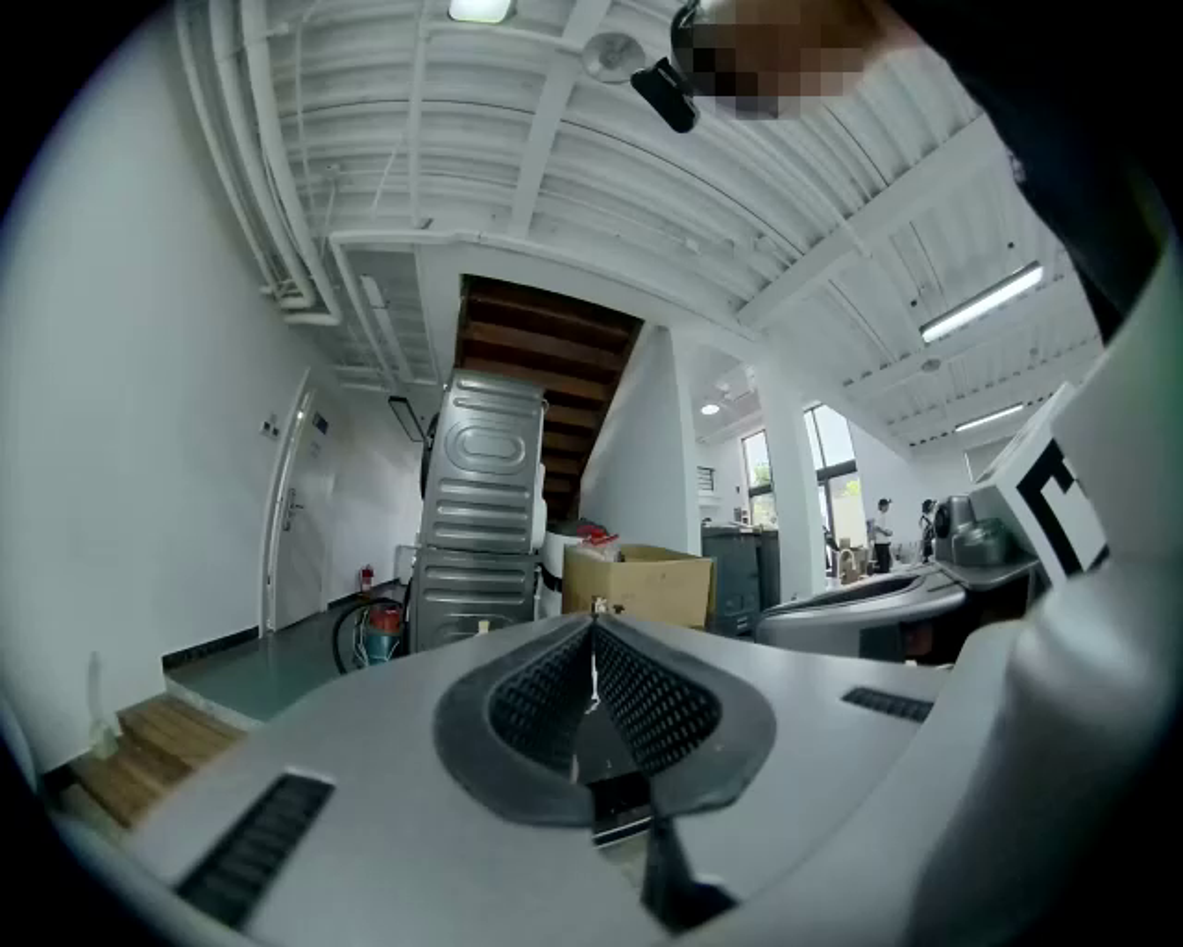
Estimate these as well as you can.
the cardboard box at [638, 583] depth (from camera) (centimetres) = 102.6
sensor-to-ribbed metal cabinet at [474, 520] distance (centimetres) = 111.1
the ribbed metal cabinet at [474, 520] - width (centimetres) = 46.4
